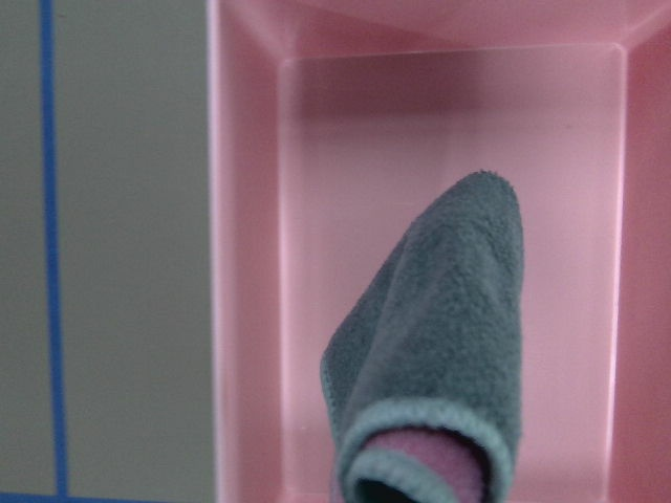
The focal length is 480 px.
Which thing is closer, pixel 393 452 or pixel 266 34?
pixel 393 452

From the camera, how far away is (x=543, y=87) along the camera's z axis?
305mm

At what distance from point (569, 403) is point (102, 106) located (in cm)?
37.3

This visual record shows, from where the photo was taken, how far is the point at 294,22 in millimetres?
274

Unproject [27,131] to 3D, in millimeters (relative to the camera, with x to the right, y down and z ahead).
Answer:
(-216, -83, 338)

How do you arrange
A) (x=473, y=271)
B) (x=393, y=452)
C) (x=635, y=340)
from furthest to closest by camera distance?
(x=635, y=340) > (x=473, y=271) > (x=393, y=452)

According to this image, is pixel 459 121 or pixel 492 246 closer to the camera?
pixel 492 246

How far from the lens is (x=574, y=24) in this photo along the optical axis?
0.911 feet

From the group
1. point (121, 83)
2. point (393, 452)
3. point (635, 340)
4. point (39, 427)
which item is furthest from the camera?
point (39, 427)

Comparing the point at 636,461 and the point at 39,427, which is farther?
the point at 39,427

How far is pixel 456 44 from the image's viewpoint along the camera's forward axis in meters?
0.304

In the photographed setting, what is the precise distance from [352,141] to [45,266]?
0.771 ft

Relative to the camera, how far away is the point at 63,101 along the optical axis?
334mm

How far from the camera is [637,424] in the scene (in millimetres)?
290

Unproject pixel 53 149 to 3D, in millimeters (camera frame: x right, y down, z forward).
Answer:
(-197, -70, 338)

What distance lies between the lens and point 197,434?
0.345 metres

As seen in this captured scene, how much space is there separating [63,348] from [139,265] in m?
0.085

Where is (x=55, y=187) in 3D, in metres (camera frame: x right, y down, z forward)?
(-0.198, -0.044, 0.340)

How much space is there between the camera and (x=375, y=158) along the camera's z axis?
0.317 m

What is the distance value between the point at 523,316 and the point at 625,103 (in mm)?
145

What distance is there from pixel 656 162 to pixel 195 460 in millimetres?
349

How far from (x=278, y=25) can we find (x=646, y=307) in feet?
0.865

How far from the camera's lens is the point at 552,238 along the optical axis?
31.0cm
